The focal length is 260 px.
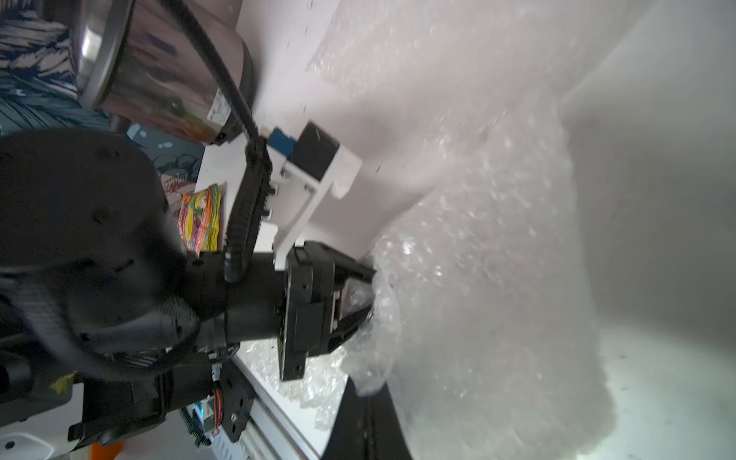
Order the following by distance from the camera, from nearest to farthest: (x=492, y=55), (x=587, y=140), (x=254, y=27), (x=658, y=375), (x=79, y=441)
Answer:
(x=658, y=375) → (x=587, y=140) → (x=492, y=55) → (x=79, y=441) → (x=254, y=27)

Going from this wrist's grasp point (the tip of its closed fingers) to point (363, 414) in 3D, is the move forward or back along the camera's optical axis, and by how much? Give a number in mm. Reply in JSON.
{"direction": "back", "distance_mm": 26}

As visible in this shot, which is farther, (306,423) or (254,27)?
(254,27)

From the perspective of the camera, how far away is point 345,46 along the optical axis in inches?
12.38

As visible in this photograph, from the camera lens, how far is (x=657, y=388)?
0.467 feet

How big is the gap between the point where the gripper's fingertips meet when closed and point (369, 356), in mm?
58

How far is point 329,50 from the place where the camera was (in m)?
0.330

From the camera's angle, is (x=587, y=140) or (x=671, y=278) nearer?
(x=671, y=278)

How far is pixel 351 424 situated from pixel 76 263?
103 millimetres

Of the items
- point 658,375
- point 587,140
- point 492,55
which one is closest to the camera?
point 658,375

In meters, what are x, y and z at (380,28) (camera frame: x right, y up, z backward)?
(0.016, 0.206, -0.285)

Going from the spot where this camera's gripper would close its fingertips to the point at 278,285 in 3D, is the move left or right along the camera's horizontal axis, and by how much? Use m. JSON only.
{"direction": "left", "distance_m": 0.057}

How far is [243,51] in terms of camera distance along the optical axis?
399 mm

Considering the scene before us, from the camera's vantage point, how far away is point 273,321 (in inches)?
6.49

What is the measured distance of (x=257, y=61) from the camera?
0.443 meters

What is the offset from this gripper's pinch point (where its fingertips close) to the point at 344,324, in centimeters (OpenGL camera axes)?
(-1.5, -1.3, -8.6)

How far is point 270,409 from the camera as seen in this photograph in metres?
0.322

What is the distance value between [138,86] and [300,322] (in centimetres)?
37.7

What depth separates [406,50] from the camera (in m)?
0.261

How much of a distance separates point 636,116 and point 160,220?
0.265 m

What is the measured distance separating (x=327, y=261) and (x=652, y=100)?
21.7 cm

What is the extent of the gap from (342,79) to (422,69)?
10.8cm

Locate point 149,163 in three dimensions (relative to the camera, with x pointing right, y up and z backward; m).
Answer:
(-0.091, 0.026, -0.109)

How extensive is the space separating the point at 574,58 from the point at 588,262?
0.432ft

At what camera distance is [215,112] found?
387 millimetres

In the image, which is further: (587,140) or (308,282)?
(587,140)

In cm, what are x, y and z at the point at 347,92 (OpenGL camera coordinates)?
(-2.1, 14.9, -30.4)
